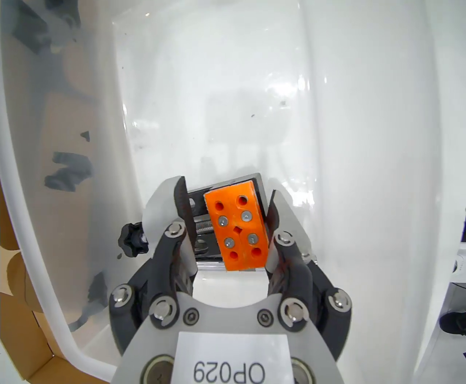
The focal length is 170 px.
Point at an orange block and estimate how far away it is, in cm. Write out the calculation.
Pixel: (235, 225)
Edges: (228, 185), (253, 268)
Size in pixels = √((253 − 228)² + (268 − 185)²) = 87 px
Physical size ≈ 5.7 cm
Distance = focal length × physical size ÷ size in pixels = 170 × 5.7 ÷ 87 = 11.1 cm
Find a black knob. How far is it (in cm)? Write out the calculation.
Pixel: (131, 242)
Edges: (127, 224), (136, 256)
Size in pixels = √((136 − 127)² + (256 − 224)²) = 33 px
Physical size ≈ 2.8 cm
Distance = focal length × physical size ÷ size in pixels = 170 × 2.8 ÷ 33 = 14.4 cm
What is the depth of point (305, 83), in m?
0.13
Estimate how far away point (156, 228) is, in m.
0.10
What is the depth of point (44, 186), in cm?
11.3
